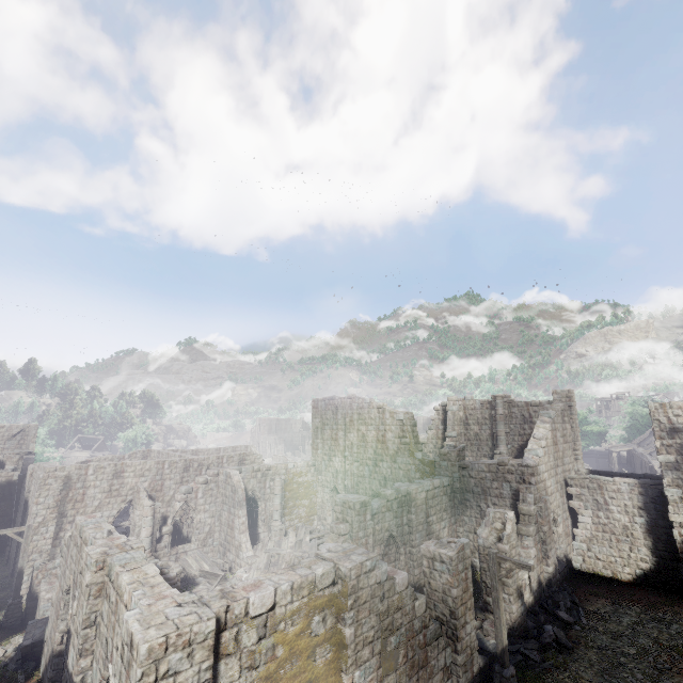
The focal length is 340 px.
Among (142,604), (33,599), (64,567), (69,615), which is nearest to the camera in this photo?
(142,604)

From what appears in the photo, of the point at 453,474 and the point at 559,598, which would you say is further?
the point at 453,474

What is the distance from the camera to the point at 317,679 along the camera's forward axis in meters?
8.03

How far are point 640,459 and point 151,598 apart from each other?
183ft

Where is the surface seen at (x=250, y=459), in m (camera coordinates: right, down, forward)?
(-8.68, 11.21, 32.47)

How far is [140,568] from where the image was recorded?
855cm

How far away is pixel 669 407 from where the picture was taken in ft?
63.4

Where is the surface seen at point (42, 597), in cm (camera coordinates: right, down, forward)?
(-1539, 1314, 1756)

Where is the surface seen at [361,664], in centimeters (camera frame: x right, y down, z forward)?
(50, 815, 862)

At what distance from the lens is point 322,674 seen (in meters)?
8.14

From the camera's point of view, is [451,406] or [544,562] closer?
[544,562]

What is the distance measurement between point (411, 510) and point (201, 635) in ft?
48.1

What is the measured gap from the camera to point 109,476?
2456 centimetres

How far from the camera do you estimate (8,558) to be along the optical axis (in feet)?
87.5

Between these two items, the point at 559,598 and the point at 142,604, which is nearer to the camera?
the point at 142,604

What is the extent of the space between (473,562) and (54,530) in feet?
88.1

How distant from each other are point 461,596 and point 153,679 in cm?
1043

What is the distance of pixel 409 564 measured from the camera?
1845 centimetres

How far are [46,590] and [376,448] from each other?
70.8 feet

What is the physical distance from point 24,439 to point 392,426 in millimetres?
38177

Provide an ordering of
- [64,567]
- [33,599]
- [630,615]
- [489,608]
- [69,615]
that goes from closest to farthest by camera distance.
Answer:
[69,615] → [64,567] → [489,608] → [630,615] → [33,599]

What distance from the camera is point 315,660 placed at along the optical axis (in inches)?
320

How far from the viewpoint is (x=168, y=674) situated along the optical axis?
5.90m
